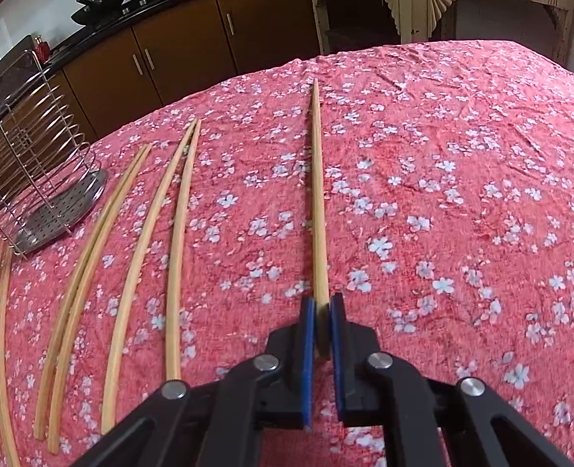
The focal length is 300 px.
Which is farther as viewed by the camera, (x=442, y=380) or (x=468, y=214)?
(x=468, y=214)

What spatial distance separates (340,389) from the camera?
0.235ft

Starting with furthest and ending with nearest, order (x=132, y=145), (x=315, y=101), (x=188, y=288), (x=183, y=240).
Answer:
1. (x=132, y=145)
2. (x=315, y=101)
3. (x=183, y=240)
4. (x=188, y=288)

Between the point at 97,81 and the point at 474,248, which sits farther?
the point at 97,81

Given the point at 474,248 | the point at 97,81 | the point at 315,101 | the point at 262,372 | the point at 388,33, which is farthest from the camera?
the point at 97,81

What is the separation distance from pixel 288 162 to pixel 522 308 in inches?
6.45

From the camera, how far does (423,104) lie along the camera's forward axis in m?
0.219

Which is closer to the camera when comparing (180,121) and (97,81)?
(180,121)

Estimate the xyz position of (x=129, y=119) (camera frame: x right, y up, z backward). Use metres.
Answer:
(-0.755, 0.523, -1.193)

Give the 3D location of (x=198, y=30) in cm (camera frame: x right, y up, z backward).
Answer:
(-39.6, 83.9, -100.5)

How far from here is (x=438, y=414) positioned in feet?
0.199

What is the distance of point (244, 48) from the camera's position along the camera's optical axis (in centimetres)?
112.9

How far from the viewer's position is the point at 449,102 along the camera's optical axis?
216mm

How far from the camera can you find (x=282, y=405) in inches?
2.67

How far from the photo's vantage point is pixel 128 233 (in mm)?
190

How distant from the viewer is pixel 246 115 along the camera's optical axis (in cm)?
25.6

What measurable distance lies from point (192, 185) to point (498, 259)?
0.197 meters

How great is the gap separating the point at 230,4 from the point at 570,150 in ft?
4.198

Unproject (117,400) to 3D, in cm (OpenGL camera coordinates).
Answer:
(-8.9, -8.3, -11.6)

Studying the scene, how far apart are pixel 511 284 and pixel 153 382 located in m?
0.177

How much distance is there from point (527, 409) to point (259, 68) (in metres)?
1.432

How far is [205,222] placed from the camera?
17.8cm

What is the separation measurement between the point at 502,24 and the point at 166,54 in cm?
149.7
